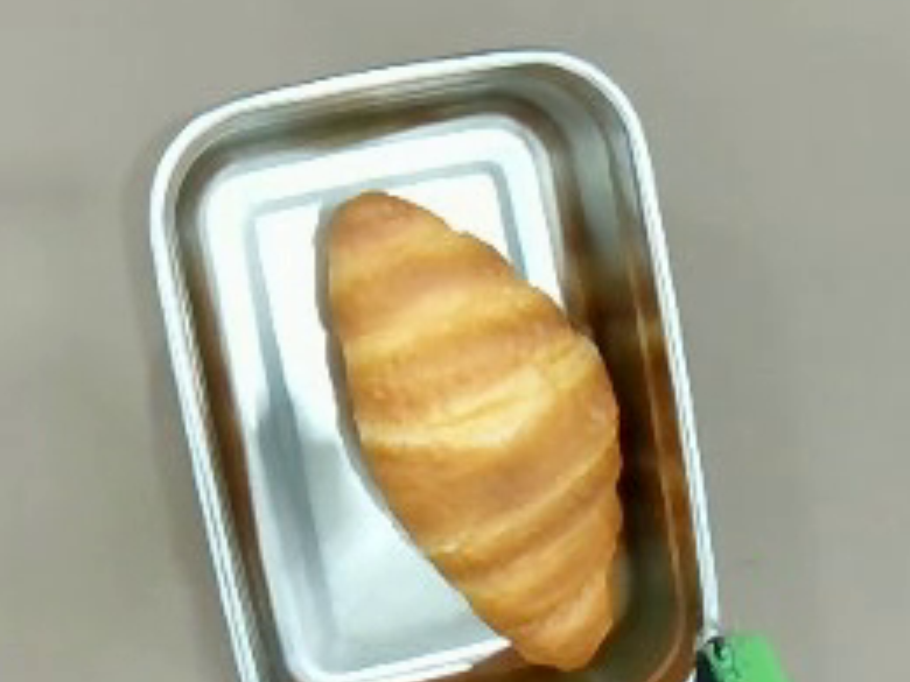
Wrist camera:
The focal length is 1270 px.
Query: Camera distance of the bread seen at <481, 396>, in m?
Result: About 0.320 m
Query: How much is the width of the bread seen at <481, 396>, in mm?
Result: About 67 mm
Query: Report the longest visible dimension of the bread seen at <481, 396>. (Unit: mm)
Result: About 129 mm
